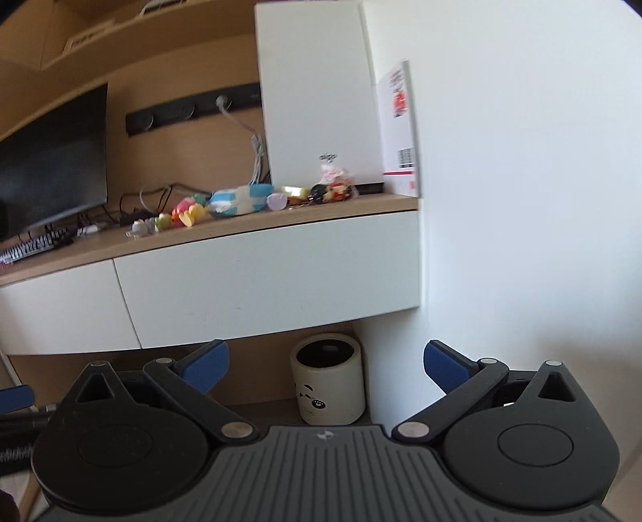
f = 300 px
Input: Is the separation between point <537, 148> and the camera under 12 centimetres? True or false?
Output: false
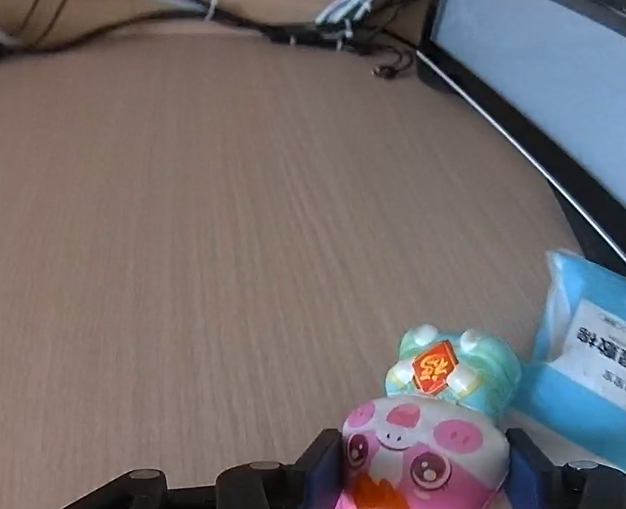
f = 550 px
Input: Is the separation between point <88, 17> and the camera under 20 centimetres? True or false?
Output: false
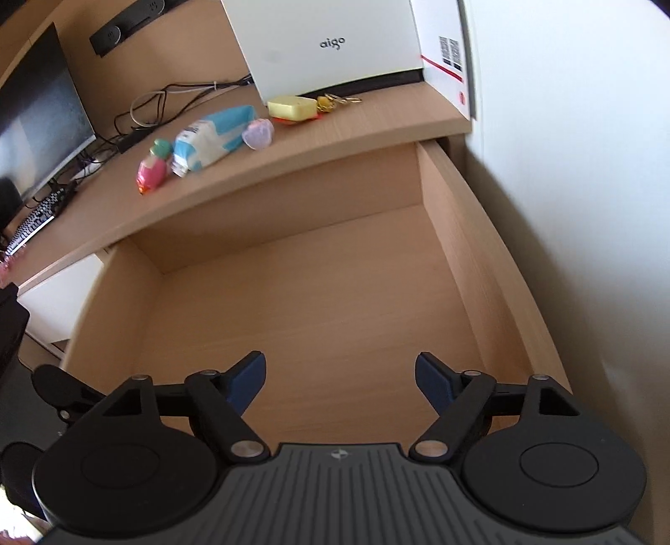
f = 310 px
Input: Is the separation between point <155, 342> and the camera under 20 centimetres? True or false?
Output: false
